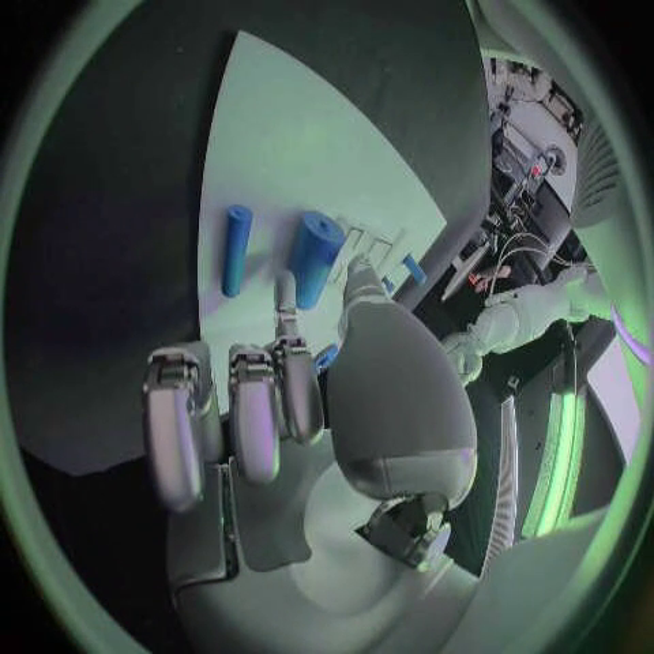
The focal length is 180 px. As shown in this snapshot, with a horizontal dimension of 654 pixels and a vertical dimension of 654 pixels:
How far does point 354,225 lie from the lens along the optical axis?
0.147m

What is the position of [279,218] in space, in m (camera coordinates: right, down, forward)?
(-0.030, -0.060, 0.118)

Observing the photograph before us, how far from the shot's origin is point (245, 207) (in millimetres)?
98

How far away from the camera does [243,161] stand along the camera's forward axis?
0.078 meters

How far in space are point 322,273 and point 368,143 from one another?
88 mm

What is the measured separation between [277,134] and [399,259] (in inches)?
9.52

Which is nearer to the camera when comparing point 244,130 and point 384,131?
point 244,130

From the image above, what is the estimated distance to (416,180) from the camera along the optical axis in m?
0.164

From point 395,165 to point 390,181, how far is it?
0.014 m

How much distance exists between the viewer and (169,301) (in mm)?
107

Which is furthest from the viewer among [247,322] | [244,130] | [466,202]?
[466,202]

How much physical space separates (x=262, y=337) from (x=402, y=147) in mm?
211

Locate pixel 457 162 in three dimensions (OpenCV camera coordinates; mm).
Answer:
(187, -182, 177)

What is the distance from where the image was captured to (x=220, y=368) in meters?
0.194

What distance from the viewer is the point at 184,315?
0.124m

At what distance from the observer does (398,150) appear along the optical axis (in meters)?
0.126

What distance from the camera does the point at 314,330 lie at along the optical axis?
27.4 centimetres

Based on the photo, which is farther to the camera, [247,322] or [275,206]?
[247,322]

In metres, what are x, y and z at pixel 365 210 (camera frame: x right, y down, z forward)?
(0.040, -0.087, 0.158)

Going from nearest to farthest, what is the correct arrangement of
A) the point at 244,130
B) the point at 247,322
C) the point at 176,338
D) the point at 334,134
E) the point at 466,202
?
the point at 244,130 → the point at 334,134 → the point at 176,338 → the point at 247,322 → the point at 466,202

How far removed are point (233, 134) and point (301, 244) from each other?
71mm

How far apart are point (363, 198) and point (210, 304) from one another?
0.482 ft
